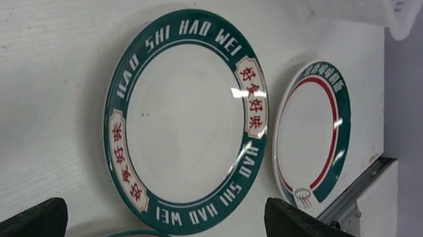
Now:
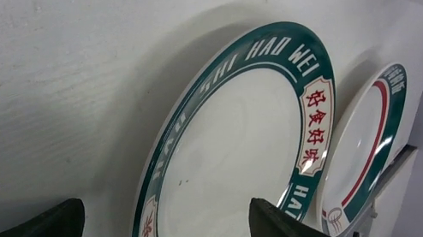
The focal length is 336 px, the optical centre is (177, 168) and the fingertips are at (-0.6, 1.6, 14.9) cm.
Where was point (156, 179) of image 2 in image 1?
[120, 97]
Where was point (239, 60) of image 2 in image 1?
[173, 32]
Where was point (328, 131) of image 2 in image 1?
[264, 101]
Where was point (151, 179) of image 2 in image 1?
[114, 93]
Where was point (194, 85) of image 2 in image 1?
[138, 38]
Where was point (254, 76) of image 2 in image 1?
[191, 49]
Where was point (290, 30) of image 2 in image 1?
[208, 16]
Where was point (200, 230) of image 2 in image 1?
[164, 159]
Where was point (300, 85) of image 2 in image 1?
[232, 63]
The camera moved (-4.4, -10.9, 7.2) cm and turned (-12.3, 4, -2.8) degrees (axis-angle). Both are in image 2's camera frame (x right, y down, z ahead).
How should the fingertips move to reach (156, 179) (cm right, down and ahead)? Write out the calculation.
Match in image 1: (120, 97)
Lens distortion: small
Corrected for the turn = (120, 97) rotated by (12.3, -4, 2.8) degrees = (96, 11)
Shift in y = 11 − 179 = -168 px
Pixels from centre = 11 − 168 = -157 px
Depth = (focal length × move down − pixels from centre × move ahead) / shift = (336 × (-10.9) − (-157) × 7.2) / (-168) = (-3662.4 − (-1130.4)) / (-168) = -2532 / (-168) = 15.1 cm
Right of the camera = (x − centre x) × depth / focal length = (156 − 177) × 15.1 / 336 = -0.9 cm
Down from the camera = (y − centre y) × depth / focal length = (179 − 168) × 15.1 / 336 = 0.5 cm
From the fingertips = (right, down, depth) − fingertips = (-0.9, 0.5, 15.1) − (-0.6, 1.6, 14.9) = (-0.3, -1.1, 0.2) cm
Is that point where the fingertips would close? maybe
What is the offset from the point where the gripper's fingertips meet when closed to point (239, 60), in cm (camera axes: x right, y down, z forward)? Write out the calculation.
Match in image 1: (173, 32)
Lens distortion: small
Corrected for the turn = (173, 32) rotated by (12.3, -4, 2.8) degrees = (157, -63)
Shift in y = -63 − 60 = -123 px
Pixels from centre = -63 − 168 = -231 px
Depth = (focal length × move down − pixels from centre × move ahead) / shift = (336 × (-10.9) − (-231) × 7.2) / (-123) = (-3662.4 − (-1663.2)) / (-123) = -1999.2 / (-123) = 16.3 cm
Right of the camera = (x − centre x) × depth / focal length = (239 − 177) × 16.3 / 336 = 3.0 cm
Down from the camera = (y − centre y) × depth / focal length = (60 − 168) × 16.3 / 336 = -5.2 cm
From the fingertips = (right, down, depth) − fingertips = (3.0, -5.2, 16.3) − (-0.6, 1.6, 14.9) = (3.6, -6.8, 1.4) cm
Is that point where the fingertips would close? no
